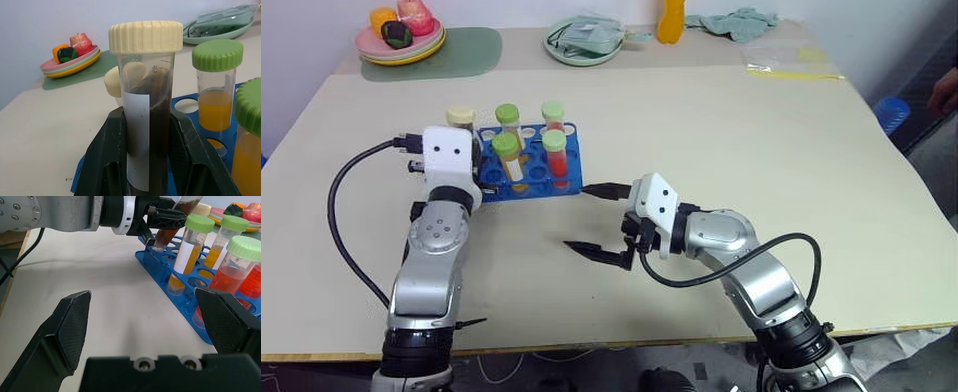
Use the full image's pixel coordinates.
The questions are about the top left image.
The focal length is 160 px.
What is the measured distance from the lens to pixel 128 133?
3.19 inches

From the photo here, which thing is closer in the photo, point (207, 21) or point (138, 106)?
point (138, 106)

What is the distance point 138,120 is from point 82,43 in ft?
1.689

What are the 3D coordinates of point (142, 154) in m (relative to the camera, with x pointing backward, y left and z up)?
(-0.080, -0.006, -0.028)

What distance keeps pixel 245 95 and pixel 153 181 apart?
0.063m

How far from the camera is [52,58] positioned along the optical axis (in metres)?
0.611

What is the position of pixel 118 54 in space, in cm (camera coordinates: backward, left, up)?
(-7.1, 0.5, 1.9)

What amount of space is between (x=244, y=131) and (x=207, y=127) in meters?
0.068

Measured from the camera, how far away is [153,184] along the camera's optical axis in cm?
8.6

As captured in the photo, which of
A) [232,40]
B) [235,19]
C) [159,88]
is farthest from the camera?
[235,19]

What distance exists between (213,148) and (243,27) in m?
0.444

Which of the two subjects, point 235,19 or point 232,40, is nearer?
point 232,40

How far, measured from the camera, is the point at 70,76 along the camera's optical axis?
494mm

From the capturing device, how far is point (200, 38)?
15.97 inches

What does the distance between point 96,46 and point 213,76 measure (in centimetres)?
49.6

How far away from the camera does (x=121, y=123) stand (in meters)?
0.073

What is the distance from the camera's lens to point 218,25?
40.4 centimetres

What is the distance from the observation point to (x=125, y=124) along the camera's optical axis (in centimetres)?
8.0

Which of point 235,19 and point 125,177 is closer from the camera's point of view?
point 125,177

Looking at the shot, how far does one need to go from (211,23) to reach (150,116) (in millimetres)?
447

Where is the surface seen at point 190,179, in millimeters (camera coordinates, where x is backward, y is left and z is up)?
(-60, -22, -31)

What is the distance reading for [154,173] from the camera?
3.26 inches

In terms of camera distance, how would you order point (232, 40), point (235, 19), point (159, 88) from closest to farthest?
point (159, 88) → point (232, 40) → point (235, 19)
